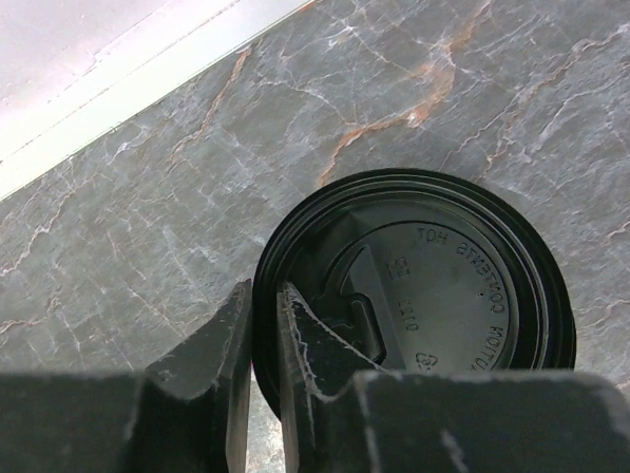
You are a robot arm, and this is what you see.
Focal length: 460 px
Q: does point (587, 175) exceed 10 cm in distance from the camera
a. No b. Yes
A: b
